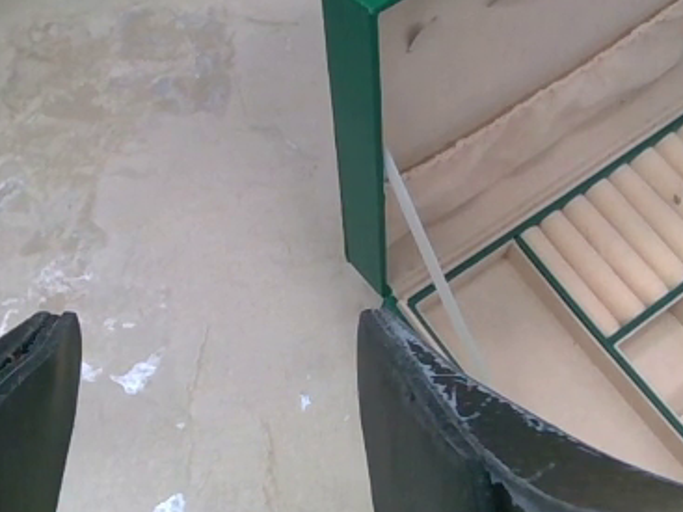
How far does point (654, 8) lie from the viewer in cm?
39.0

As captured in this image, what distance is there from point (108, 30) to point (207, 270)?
17.9 centimetres

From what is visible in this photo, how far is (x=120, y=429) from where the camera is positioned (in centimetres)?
40.3

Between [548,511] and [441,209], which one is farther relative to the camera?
[441,209]

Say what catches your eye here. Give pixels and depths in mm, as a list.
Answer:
- box [350, 110]: 293 mm

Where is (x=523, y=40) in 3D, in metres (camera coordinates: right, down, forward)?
(0.076, -0.091, 0.339)

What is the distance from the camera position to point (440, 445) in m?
0.09

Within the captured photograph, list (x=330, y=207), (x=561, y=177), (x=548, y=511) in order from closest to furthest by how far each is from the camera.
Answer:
1. (x=548, y=511)
2. (x=561, y=177)
3. (x=330, y=207)

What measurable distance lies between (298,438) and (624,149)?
222mm

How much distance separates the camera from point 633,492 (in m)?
0.07

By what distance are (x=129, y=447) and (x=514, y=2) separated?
276mm

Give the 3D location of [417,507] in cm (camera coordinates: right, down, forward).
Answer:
(0.9, 3.0, 9.9)

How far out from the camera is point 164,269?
43.8 cm

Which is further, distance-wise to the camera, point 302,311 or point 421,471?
point 302,311

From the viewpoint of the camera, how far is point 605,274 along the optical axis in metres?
0.40

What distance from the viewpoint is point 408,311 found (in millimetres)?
377

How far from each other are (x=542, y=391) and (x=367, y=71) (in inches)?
7.74

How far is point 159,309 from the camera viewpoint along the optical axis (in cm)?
42.8
